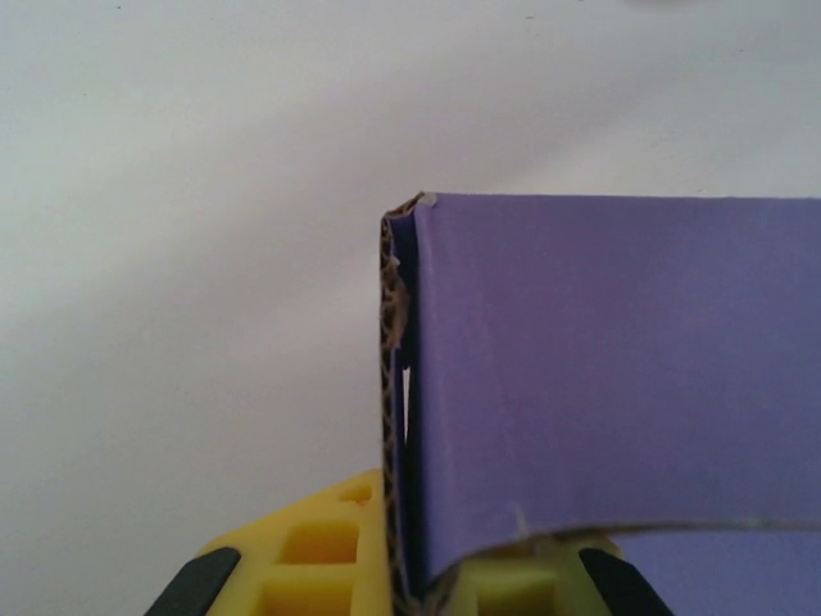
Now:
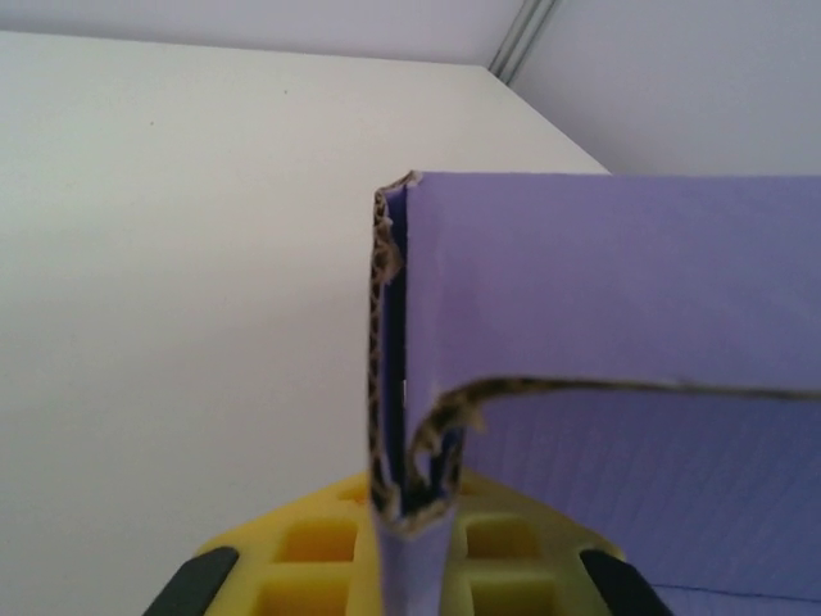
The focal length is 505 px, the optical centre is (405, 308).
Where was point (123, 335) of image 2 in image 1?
[46, 244]
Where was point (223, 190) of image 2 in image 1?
[196, 63]
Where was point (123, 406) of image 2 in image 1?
[32, 328]
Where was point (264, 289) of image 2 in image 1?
[238, 165]
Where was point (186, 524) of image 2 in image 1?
[95, 475]
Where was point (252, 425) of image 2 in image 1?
[202, 335]
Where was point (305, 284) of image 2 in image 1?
[296, 150]
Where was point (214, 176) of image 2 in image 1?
[186, 50]
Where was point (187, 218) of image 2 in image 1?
[146, 101]
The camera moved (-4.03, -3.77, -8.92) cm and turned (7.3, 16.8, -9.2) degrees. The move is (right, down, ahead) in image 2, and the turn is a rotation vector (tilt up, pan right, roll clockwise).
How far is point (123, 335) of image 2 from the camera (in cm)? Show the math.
Same point in image 1: (46, 244)
Lens distortion: small
Without the rotation = (46, 244) rotated by (-7.3, -16.8, 9.2) degrees = (-218, 211)
Parallax in x = -218 − 123 = -341 px
Pixels from centre = -218 − 405 = -623 px
Depth = (focal length × move right − pixels from centre × move ahead) ÷ parallax = (505 × (-4.03) − (-623) × (-8.92)) ÷ (-341) = (-2035.15 − 5557.16) ÷ (-341) = -7592.31 ÷ (-341) = 22.3 cm
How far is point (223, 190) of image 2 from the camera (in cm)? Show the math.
Same point in image 1: (196, 63)
Lens distortion: small
Without the rotation = (196, 63) rotated by (-7.3, -16.8, 9.2) degrees = (59, 59)
Parallax in x = 59 − 223 = -164 px
Pixels from centre = 59 − 405 = -346 px
Depth = (focal length × move right − pixels from centre × move ahead) ÷ parallax = (505 × (-4.03) − (-346) × (-8.92)) ÷ (-164) = (-2035.15 − 3086.32) ÷ (-164) = -5121.47 ÷ (-164) = 31.2 cm
